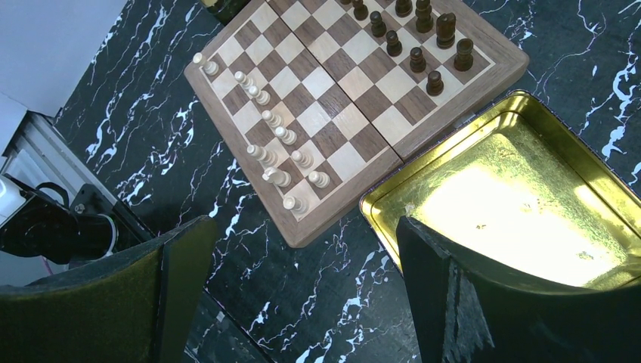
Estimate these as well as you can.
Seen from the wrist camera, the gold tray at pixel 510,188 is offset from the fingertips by eighteen centimetres right.
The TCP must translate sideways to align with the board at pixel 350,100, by four centimetres right.
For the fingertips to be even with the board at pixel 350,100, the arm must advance twenty-one centimetres.
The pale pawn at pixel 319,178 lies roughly seventeen centimetres from the fingertips.
